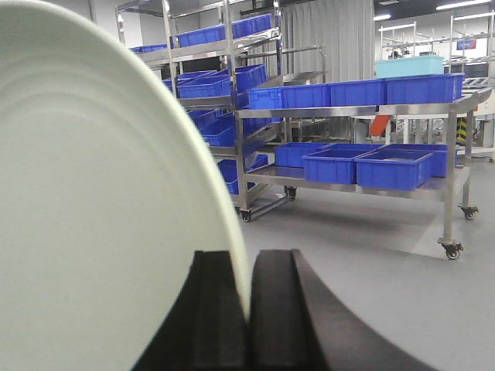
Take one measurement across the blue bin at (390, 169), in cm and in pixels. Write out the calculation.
Physical span ≈ 43.5 cm
Edge pixels: (356, 168), (430, 171)
Apparent span = √((430 − 356)² + (171 − 168)²) = 74 px
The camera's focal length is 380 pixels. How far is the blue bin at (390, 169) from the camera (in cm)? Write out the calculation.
Distance from the camera = focal length × physical span ÷ apparent span = 380 × 43.5 ÷ 74 = 223.4 cm
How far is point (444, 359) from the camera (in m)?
1.430
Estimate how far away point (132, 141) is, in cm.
15.1
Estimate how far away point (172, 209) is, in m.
0.145
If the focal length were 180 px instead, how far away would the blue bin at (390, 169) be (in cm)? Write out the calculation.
Distance from the camera = focal length × physical span ÷ apparent span = 180 × 43.5 ÷ 74 = 105.8 cm
